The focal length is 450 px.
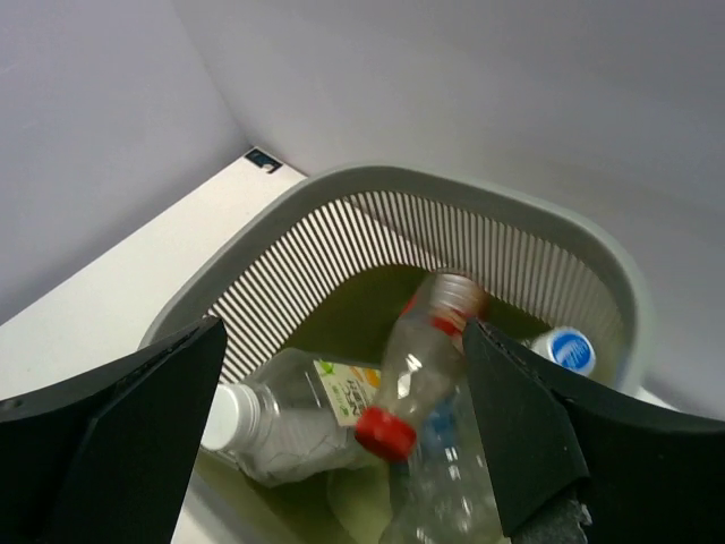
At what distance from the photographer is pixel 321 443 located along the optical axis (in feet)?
1.011

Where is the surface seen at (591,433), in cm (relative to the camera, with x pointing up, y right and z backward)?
(-2.4, 3.5, -6.8)

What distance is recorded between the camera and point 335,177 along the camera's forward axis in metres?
0.331

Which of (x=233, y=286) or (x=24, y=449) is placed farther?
(x=233, y=286)

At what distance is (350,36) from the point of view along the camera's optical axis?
47.0 cm

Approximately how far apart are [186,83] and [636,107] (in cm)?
80.3

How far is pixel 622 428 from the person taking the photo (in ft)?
0.199

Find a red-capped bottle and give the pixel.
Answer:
(425,357)

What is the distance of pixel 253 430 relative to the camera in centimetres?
26.3

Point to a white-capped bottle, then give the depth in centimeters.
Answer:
[289, 421], 29.3 centimeters

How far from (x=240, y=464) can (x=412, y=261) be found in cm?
20.4

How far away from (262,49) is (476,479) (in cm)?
62.3

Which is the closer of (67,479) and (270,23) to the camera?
(67,479)

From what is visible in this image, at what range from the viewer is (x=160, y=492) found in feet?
0.339

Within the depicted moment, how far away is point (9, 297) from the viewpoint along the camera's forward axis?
815 mm

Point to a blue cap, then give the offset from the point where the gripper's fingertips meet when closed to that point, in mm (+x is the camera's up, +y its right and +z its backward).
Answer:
[563, 350], offset (-27, 128, -119)

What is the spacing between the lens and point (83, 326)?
0.743 metres

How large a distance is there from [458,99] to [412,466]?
0.321 metres

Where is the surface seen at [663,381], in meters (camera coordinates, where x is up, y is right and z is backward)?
(-0.107, 0.315, -0.460)

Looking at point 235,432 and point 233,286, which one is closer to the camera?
point 235,432
